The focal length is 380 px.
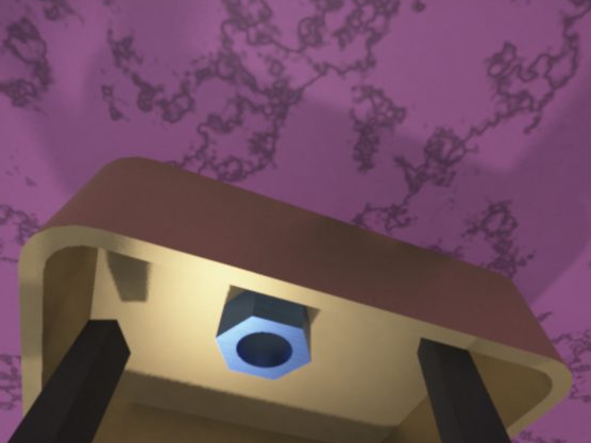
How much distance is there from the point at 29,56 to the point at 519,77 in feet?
0.358

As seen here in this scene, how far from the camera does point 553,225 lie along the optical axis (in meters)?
0.106

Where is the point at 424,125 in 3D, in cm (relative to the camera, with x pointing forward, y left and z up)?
(9.1, -3.1, 2.3)

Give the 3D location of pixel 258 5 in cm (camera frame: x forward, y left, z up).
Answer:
(7.8, 0.8, 4.4)

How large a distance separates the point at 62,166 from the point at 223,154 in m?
0.042

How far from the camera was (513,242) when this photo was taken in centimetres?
11.0

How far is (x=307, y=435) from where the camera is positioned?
0.550ft

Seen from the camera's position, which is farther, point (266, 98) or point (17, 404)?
point (17, 404)

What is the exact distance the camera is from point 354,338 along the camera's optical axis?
131mm

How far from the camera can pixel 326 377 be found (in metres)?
0.144

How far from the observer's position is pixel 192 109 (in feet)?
0.298

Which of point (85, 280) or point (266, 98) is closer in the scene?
point (266, 98)

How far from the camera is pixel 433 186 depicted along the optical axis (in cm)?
10.0

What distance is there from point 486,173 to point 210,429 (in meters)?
0.141

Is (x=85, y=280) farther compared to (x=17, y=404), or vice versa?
(x=17, y=404)

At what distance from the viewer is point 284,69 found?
8.5cm

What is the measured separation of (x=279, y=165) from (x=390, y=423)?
0.125 m
